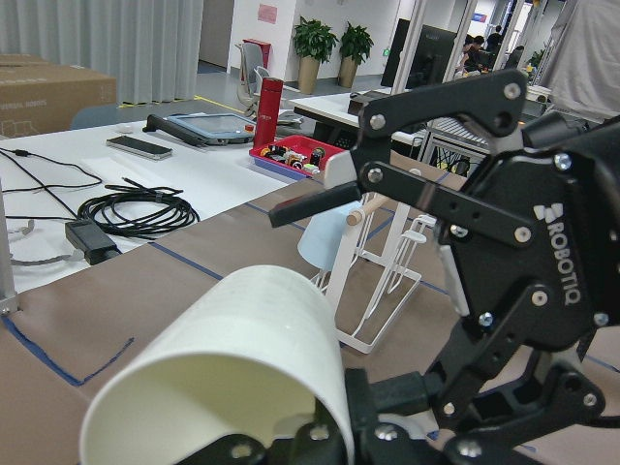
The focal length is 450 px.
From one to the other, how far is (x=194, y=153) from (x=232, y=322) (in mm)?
1228

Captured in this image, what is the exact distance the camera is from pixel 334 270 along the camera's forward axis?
544 millimetres

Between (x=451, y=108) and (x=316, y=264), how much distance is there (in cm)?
43.1

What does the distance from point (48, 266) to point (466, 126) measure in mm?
728

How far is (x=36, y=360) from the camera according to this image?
45.8 centimetres

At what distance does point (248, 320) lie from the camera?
5.33 inches

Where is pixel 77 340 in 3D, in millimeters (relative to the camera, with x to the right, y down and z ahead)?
(-259, 117, 493)

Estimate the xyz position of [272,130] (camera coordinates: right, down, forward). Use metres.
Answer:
(-0.123, -0.324, 1.396)

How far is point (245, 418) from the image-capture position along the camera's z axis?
0.179m

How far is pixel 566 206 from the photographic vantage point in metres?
0.165

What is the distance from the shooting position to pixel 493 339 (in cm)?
17.2

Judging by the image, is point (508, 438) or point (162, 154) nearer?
point (508, 438)

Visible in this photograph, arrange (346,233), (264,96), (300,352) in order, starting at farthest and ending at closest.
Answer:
(264,96) → (346,233) → (300,352)

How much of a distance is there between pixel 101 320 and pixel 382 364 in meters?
0.343

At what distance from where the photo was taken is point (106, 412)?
0.138m

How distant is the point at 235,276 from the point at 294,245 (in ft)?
1.946

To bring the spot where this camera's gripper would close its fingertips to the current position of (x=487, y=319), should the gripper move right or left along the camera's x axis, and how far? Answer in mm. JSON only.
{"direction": "right", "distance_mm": 57}

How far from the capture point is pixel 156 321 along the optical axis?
0.547 m

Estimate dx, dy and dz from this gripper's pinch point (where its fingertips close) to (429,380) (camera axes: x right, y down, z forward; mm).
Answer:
(39, 6, 36)

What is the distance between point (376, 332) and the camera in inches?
24.23

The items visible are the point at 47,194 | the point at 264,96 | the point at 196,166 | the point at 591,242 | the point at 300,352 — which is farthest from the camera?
the point at 264,96

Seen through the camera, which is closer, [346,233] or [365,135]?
[365,135]

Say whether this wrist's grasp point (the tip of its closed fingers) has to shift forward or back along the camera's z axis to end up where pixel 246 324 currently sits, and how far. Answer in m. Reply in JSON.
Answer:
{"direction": "back", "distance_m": 0.028}

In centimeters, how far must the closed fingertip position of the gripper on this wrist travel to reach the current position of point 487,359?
5.8

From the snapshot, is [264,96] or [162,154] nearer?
[162,154]

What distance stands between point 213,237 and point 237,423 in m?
0.592

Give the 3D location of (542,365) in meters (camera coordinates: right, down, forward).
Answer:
(0.096, 0.055, 0.187)
